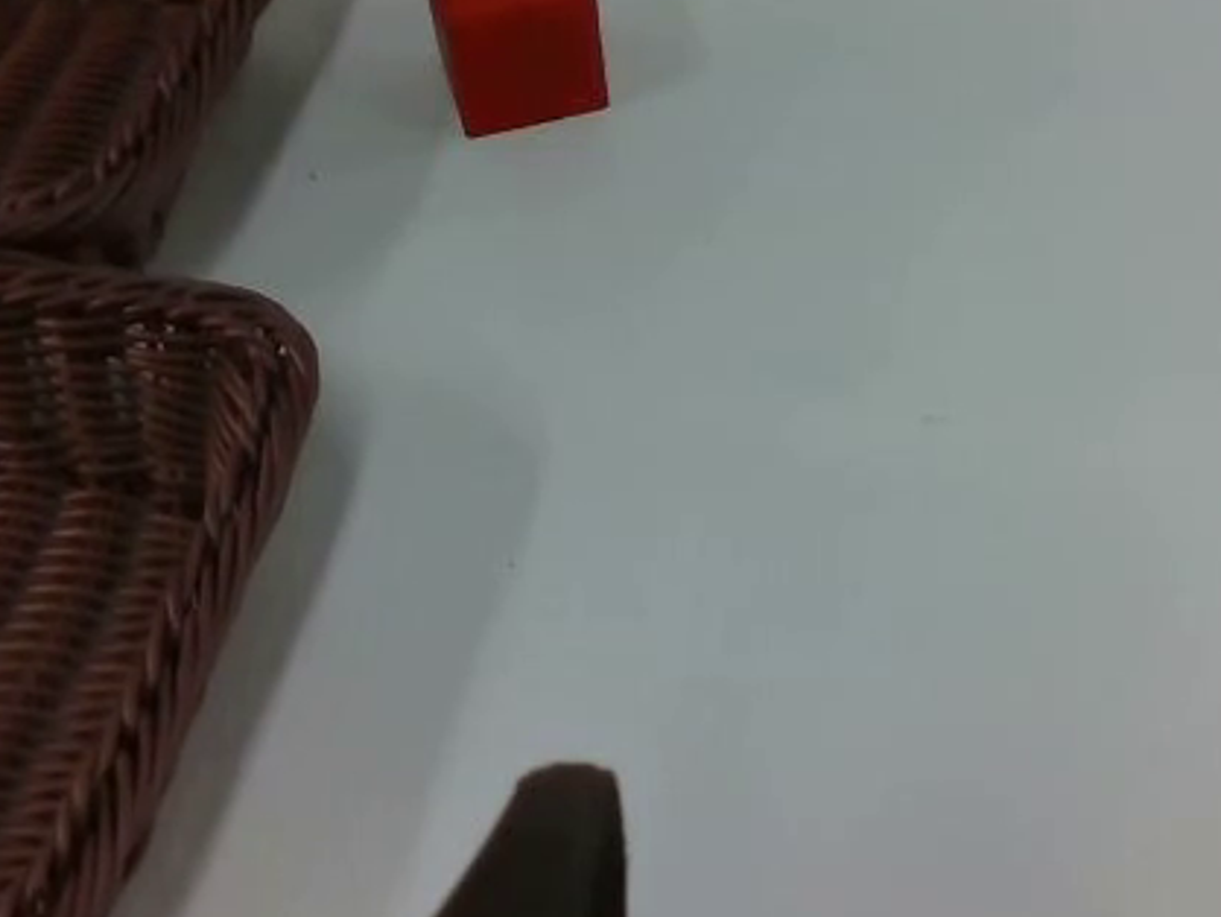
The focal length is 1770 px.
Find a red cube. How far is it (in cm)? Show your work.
Pixel: (512, 16)
Edges: (436, 36), (596, 0)
Apparent size = √((596 - 436)² + (36 - 0)²) = 164 px
Actual size ≈ 5.1 cm
Depth = focal length × actual size / apparent size = 1770 × 5.1 / 164 = 55.0 cm
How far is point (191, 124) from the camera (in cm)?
51.7
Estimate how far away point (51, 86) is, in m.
0.586
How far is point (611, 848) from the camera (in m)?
0.101
